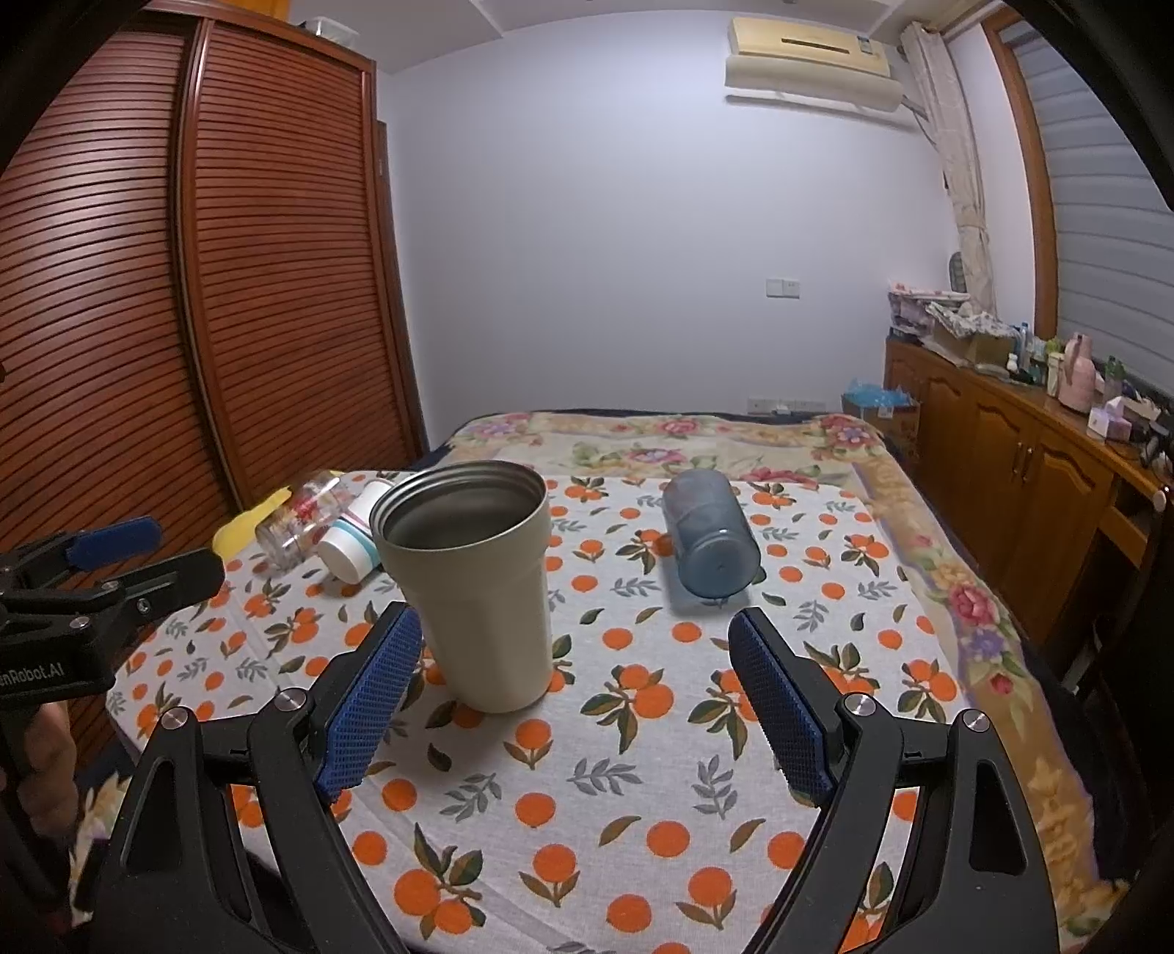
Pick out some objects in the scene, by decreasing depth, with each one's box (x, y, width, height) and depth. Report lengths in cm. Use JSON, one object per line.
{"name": "cardboard box", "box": [842, 393, 78, 73], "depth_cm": 154.4}
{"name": "wooden cabinet", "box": [917, 370, 54, 155], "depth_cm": 133.6}
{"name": "yellow object", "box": [212, 487, 79, 74], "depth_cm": 56.9}
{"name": "clear plastic jar", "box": [255, 471, 98, 101], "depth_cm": 38.0}
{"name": "white bottle", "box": [316, 478, 78, 107], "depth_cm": 34.4}
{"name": "blue translucent bottle", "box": [663, 469, 97, 130], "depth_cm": 30.3}
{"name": "beige tumbler cup", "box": [371, 461, 182, 252], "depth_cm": 25.3}

